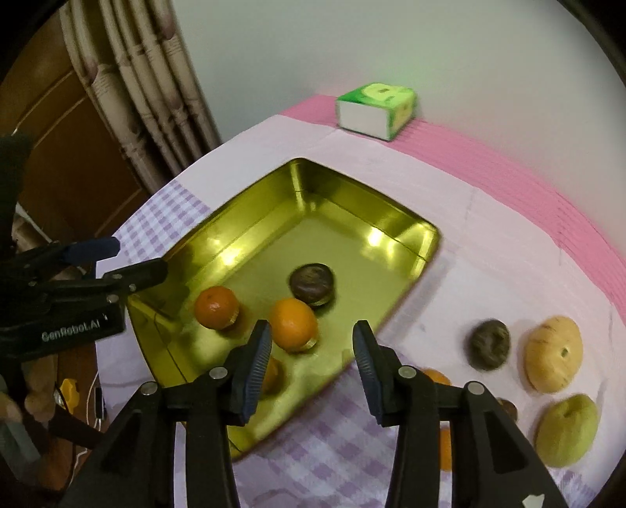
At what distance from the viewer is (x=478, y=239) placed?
0.216 meters

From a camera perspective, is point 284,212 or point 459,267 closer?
point 459,267

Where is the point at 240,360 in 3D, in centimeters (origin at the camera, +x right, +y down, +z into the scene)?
(-2.8, 3.7, 8.7)

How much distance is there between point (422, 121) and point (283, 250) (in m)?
0.373

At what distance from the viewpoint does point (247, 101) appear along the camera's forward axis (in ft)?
2.171

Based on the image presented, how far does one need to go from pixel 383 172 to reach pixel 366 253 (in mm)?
132

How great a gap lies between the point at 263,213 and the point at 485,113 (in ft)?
1.307

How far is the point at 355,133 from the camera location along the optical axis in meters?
0.352

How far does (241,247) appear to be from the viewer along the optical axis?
0.814 ft

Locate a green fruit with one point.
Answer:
(567,430)

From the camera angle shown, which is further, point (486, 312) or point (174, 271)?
point (174, 271)

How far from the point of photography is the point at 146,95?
0.600 meters

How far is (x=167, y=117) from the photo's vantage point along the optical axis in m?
0.737

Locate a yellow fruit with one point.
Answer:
(554, 353)

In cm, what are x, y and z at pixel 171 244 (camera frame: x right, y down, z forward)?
(-17.9, -2.8, 27.0)

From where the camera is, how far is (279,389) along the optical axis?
0.558 ft

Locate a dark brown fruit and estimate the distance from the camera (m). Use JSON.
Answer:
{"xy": [312, 283], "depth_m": 0.189}

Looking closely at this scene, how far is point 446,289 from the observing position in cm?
19.4

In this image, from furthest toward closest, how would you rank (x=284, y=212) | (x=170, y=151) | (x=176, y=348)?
(x=170, y=151) → (x=284, y=212) → (x=176, y=348)

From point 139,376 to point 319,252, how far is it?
0.754ft

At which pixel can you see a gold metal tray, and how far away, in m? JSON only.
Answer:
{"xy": [391, 219], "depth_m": 0.208}
